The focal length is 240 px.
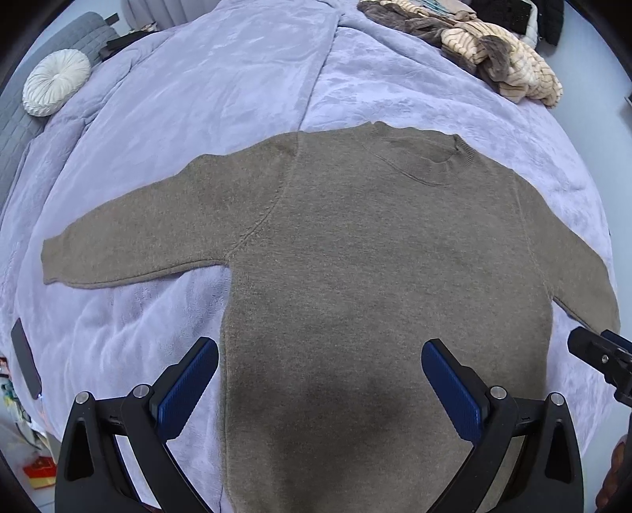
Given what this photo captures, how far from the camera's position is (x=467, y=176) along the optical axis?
267mm

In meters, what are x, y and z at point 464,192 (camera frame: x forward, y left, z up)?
(0.261, -0.187, 0.097)

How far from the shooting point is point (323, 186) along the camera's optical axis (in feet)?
0.839

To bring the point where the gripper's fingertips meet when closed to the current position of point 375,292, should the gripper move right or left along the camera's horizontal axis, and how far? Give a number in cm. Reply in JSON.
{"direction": "right", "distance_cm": 5.5}

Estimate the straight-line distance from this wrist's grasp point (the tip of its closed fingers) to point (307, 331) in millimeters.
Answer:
91

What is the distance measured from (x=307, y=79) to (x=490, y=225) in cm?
35.4

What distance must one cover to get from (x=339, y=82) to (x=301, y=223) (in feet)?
0.915

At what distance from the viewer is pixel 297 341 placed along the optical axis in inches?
8.54

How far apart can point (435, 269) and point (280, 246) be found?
161 millimetres

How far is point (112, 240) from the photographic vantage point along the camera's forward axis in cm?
23.5

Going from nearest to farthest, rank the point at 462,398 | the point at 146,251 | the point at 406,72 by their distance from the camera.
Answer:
the point at 462,398, the point at 146,251, the point at 406,72

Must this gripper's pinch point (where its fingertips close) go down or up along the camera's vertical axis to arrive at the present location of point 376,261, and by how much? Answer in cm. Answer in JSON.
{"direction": "up", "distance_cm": 4.2}

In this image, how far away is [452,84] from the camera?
0.307m

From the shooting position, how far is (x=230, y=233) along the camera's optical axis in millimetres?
241

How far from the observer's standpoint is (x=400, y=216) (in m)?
0.248

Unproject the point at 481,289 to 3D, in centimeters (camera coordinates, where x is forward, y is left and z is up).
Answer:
(22.8, -18.2, -2.3)

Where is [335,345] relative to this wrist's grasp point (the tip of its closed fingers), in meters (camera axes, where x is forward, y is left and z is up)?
(0.084, -0.016, -0.035)

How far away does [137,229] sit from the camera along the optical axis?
243 millimetres

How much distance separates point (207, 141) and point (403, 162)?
0.858 feet

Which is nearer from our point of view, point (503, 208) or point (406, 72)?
point (503, 208)

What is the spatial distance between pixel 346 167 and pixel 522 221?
0.866 ft

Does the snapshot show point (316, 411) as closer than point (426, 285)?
Yes

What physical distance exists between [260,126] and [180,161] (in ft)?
0.393

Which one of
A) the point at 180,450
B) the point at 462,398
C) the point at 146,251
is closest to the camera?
the point at 462,398

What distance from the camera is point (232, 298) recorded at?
226 mm

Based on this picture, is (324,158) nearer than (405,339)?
No

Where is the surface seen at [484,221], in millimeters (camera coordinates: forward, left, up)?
(251, -209, 60)
